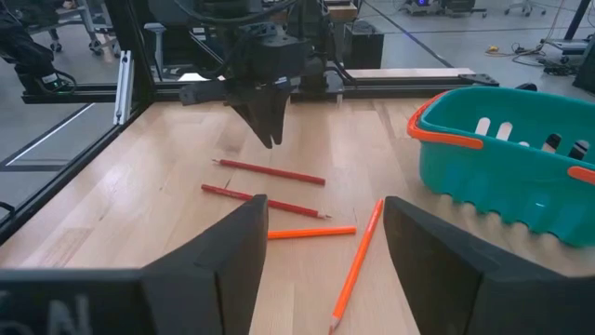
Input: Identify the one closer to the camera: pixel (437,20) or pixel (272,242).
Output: Pixel (272,242)
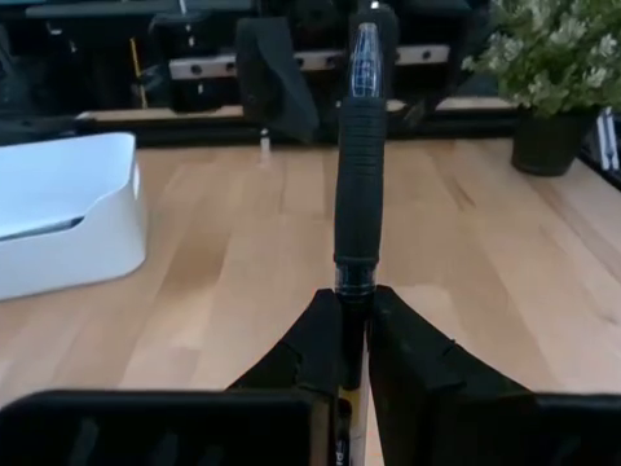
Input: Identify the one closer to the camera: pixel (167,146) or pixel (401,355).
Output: Pixel (401,355)
